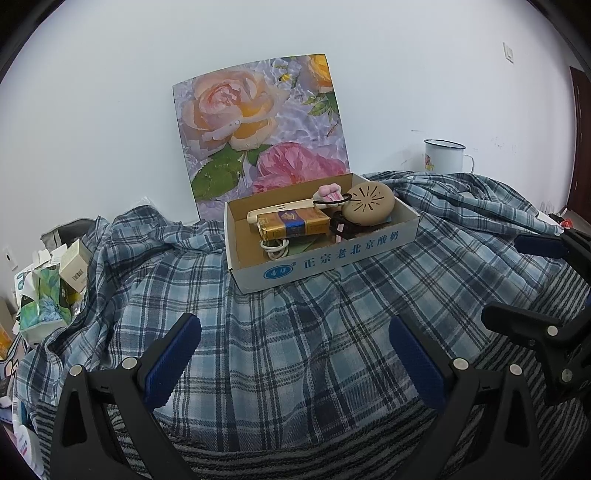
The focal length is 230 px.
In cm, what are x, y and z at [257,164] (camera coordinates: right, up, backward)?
(-6.7, 15.0, -38.2)

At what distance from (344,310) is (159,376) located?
180 mm

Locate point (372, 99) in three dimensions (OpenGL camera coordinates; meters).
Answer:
(0.176, 0.344, -0.416)

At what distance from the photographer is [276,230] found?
0.27 m

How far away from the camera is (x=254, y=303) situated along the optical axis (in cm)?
23.8

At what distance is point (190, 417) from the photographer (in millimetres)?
133

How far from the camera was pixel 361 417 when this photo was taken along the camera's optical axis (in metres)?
0.12

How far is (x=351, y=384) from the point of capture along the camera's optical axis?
0.487 feet

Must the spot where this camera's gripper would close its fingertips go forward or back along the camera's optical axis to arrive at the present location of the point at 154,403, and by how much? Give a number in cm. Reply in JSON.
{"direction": "back", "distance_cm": 7.7}

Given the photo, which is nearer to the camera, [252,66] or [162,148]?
[252,66]

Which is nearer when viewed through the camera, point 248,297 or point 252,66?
point 248,297

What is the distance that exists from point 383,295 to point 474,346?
0.362 ft

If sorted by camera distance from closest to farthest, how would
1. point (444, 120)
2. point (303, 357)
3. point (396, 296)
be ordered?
point (303, 357)
point (396, 296)
point (444, 120)

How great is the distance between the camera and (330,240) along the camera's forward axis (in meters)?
0.31

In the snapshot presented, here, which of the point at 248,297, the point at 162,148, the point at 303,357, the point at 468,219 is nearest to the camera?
the point at 303,357

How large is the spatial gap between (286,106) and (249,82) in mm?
84

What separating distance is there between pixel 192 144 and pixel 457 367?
44.7cm

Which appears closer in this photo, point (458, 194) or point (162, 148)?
point (458, 194)

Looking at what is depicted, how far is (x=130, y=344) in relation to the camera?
19.4cm

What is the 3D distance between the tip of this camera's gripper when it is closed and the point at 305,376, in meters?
0.07

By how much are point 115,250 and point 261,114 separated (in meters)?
0.33

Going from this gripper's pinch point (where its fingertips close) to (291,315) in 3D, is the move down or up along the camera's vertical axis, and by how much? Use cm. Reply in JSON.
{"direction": "down", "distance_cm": 2.8}

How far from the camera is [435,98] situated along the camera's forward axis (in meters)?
0.43

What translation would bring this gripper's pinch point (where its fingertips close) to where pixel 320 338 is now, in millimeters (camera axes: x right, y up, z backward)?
(22, -44, -58)

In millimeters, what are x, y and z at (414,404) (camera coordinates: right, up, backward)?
(82, -106, -113)

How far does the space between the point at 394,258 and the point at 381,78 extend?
1.433ft

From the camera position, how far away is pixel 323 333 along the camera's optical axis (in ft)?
0.63
